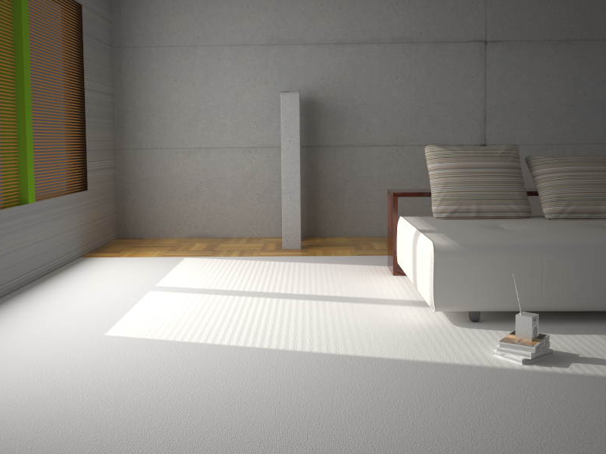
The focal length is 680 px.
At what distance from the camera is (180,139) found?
321 inches

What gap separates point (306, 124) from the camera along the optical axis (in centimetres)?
812

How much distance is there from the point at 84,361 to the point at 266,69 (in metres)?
5.13

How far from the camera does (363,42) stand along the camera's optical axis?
7.99 m

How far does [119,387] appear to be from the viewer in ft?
10.8

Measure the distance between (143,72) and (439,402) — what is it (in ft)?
20.2

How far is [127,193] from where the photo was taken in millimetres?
8234

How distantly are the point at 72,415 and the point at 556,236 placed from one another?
125 inches

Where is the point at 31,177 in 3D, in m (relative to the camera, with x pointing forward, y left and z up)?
(5.67, 2.29, 0.42)

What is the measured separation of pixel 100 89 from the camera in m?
7.56

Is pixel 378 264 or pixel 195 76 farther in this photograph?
pixel 195 76

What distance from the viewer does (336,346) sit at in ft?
12.8

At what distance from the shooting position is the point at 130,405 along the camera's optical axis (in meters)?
3.06

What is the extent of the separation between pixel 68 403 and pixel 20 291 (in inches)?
102

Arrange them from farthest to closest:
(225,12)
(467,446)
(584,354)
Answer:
(225,12) → (584,354) → (467,446)

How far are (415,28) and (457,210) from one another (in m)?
3.32

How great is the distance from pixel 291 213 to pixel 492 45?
316cm

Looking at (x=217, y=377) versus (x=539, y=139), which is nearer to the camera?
(x=217, y=377)

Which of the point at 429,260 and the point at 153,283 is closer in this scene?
the point at 429,260

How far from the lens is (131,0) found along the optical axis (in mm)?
7940

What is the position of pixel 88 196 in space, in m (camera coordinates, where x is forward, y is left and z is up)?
(7.17, 2.28, 0.33)

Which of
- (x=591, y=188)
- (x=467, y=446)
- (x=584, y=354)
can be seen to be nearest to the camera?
(x=467, y=446)

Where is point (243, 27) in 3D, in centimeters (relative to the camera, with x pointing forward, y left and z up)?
(798, 71, 238)
